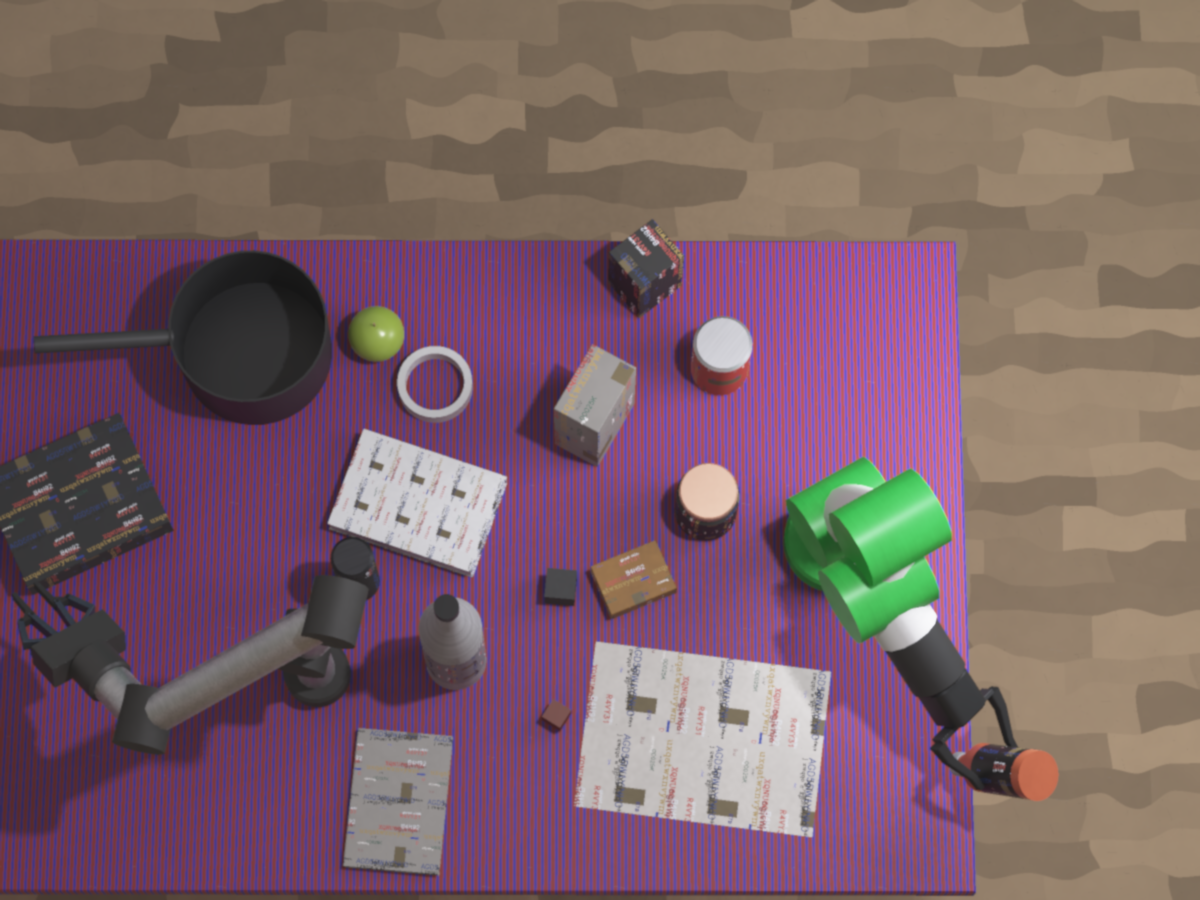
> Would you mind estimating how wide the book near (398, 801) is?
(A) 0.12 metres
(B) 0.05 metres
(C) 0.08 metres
A
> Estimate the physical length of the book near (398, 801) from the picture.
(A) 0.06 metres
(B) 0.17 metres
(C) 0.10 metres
B
